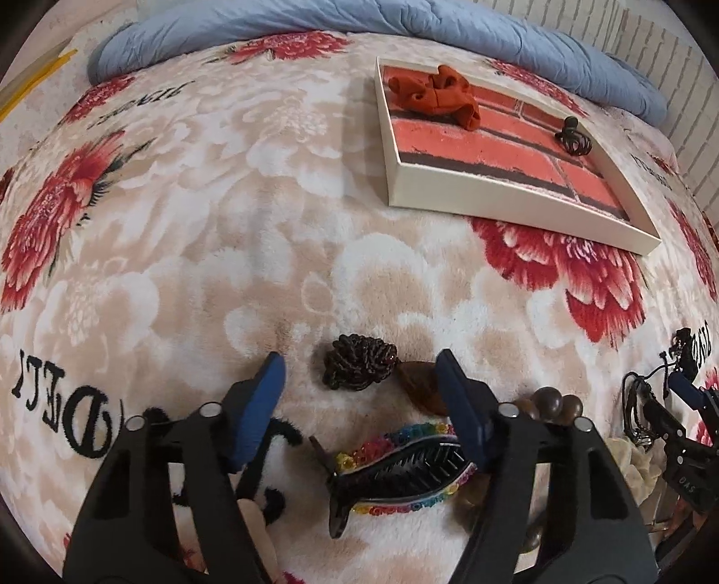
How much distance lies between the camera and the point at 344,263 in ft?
0.493

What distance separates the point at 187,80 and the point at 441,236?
1.557ft

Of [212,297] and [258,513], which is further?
[212,297]

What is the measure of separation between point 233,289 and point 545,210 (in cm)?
20.5

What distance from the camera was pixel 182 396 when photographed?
107 millimetres

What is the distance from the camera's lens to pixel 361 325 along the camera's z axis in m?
0.135

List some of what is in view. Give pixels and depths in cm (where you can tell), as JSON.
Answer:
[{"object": "rainbow hair clip", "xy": [396, 472], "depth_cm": 9.4}, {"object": "wooden bead bracelet", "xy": [555, 404]}, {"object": "brown pendant", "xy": [420, 382], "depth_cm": 12.1}]

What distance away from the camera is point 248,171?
178 mm

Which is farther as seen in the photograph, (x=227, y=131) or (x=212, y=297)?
(x=227, y=131)

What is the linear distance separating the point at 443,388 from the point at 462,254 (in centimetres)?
9.0

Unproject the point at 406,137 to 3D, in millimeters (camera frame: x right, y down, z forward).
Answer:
(40, -125, 209)

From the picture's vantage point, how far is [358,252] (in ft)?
0.506

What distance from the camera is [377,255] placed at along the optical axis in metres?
0.155

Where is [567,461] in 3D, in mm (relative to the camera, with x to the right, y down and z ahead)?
(60, 51, 51)

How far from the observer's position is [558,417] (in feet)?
0.350

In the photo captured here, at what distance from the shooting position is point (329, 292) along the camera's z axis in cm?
14.1

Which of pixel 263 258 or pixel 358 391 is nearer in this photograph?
pixel 358 391

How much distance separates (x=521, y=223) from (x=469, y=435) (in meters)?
0.162
